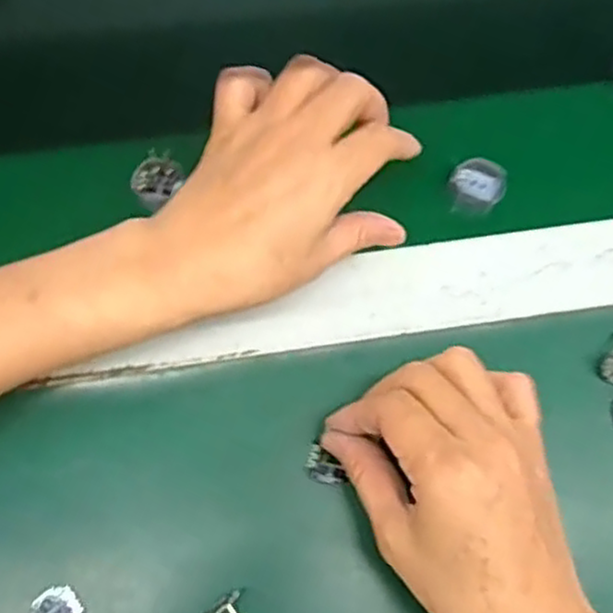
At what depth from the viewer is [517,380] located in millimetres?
346

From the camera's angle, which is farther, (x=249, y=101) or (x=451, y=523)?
(x=249, y=101)

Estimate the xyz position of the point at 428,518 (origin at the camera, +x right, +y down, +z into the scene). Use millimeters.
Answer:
(47, 83, 294)

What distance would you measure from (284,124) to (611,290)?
0.20 m

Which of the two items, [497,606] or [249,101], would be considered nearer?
[497,606]

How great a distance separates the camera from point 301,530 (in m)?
0.36

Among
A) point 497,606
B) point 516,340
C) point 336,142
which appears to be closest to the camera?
point 497,606

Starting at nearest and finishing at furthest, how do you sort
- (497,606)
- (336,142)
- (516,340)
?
(497,606), (336,142), (516,340)

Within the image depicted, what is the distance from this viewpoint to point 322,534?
13.97 inches

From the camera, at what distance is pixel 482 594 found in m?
0.29

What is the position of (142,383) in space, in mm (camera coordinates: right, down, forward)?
(-84, 39, 367)

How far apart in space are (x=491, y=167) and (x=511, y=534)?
0.710ft

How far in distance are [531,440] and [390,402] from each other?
6.5cm

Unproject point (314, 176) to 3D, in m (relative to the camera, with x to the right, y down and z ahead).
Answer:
(0.003, -0.057, 0.315)

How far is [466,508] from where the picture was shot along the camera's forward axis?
0.938 feet

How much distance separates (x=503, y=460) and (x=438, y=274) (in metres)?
0.13

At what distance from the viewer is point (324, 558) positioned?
35.2cm

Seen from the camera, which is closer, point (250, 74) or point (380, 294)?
point (250, 74)

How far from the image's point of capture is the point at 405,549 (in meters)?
0.31

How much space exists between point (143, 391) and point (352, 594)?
0.14 meters

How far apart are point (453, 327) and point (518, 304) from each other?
3.8cm

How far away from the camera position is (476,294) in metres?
0.40

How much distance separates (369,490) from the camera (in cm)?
32.9
